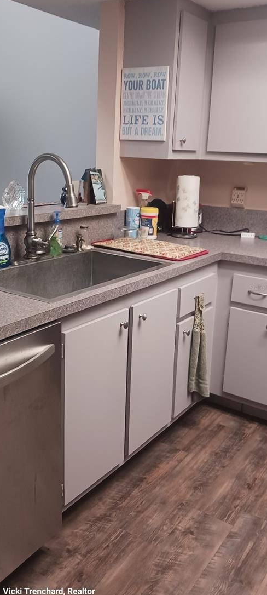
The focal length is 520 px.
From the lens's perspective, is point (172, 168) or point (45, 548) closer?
point (45, 548)

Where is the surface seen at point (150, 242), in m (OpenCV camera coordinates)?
(0.08, -0.27, 2.56)

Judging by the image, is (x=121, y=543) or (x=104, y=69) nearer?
(x=121, y=543)

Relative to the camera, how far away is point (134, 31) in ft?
8.09

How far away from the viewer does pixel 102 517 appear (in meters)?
1.94

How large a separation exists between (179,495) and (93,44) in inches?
133

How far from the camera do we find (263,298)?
2.45m

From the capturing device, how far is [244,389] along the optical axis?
8.57ft

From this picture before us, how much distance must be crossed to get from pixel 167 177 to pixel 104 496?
73.1 inches

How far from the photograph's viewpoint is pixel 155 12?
2.39 meters

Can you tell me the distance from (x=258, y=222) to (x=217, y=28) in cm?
102

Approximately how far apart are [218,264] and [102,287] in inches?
35.8

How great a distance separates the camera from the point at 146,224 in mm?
2693

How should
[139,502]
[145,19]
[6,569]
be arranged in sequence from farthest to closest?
[145,19] > [139,502] > [6,569]

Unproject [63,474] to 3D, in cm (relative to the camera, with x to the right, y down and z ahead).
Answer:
(-24, 60, 179)

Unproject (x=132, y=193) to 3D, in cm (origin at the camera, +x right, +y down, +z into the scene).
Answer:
(0, -57, 284)

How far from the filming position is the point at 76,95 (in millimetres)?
4153

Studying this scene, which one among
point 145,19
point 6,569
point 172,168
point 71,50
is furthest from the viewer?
point 71,50

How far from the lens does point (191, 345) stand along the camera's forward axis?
2466 mm

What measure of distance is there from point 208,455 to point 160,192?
1.52m

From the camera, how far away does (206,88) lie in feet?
8.76

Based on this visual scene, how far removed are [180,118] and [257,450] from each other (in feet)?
5.26

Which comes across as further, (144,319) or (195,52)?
(195,52)
